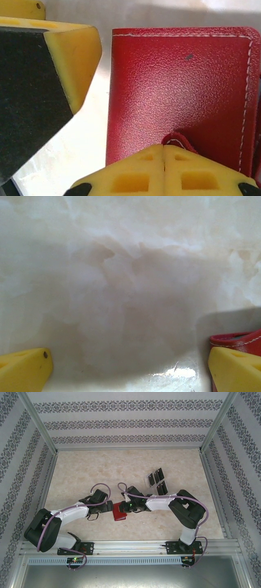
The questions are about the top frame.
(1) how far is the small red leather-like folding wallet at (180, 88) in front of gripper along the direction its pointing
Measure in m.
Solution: ~0.008 m
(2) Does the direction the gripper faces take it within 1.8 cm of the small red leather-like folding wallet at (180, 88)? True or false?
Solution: false
